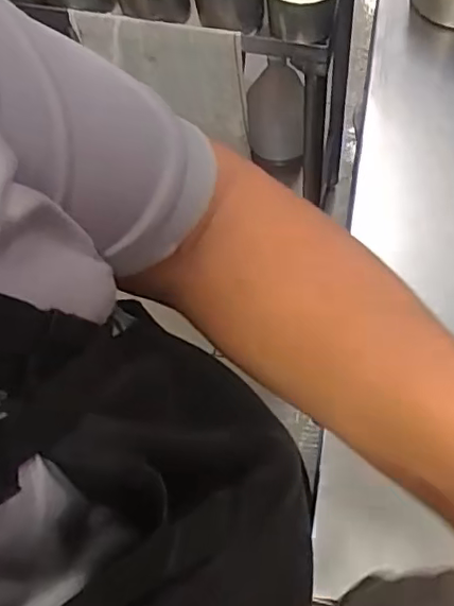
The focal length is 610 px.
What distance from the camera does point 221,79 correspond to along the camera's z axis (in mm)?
974

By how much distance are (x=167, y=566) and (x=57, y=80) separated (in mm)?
200

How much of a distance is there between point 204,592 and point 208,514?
3.2 centimetres

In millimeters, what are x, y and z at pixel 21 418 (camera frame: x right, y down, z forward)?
(-67, 37, 217)

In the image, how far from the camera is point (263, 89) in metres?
1.379

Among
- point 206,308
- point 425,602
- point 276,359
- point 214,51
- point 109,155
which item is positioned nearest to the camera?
point 425,602

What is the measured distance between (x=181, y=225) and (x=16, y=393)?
0.449ft

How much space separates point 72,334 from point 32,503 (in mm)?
59

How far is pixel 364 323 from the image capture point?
26.7 centimetres

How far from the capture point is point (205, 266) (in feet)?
1.085

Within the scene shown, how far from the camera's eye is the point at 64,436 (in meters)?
0.239

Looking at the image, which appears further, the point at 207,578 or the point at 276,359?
the point at 276,359

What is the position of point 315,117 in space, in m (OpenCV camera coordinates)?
(0.157, -0.328, 1.046)

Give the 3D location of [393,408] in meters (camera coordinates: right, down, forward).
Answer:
(0.070, 0.044, 0.254)

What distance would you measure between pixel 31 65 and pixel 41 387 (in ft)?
0.414

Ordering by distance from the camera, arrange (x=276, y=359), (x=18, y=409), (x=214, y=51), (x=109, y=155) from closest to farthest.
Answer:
(x=18, y=409), (x=109, y=155), (x=276, y=359), (x=214, y=51)

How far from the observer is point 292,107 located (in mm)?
1375

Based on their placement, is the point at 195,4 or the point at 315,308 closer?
the point at 315,308

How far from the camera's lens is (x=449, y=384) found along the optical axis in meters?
0.243

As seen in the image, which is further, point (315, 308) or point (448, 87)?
point (448, 87)

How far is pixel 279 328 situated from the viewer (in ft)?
0.991

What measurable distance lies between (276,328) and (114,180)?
0.340 ft

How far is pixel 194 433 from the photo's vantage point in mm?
283
